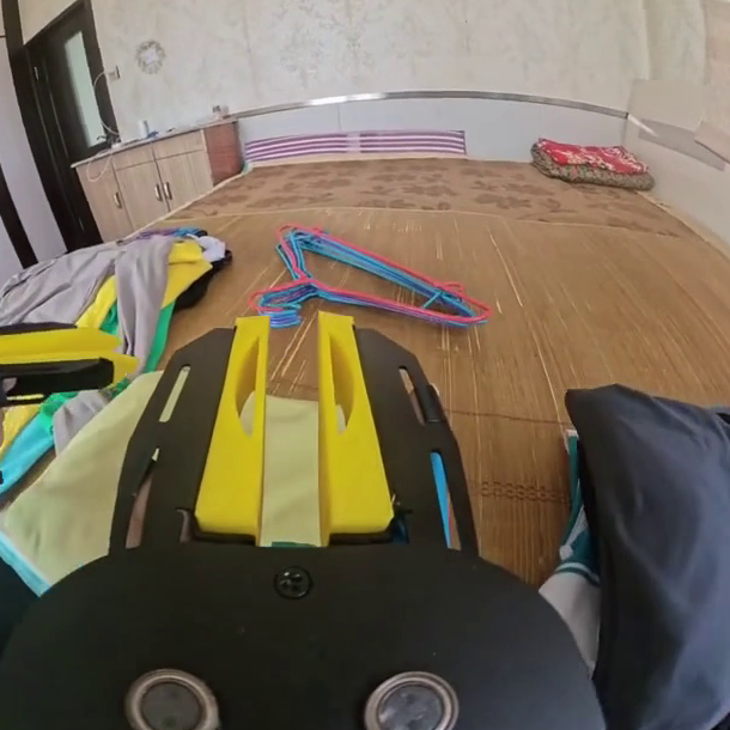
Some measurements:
> Let me know the depth of pixel (207, 72).
4.7 feet
> Let me know the depth of pixel (49, 243).
6.8 feet
> Let me know the depth of pixel (582, 272).
2.2 feet
> Let me know the depth of pixel (407, 132).
5.3 feet
> Let me know the depth of pixel (576, 190).
4.0 feet
> Let me know the depth of pixel (255, 46).
4.4 feet
> Tell me the distance from the camera to pixel (354, 145).
5.5 feet
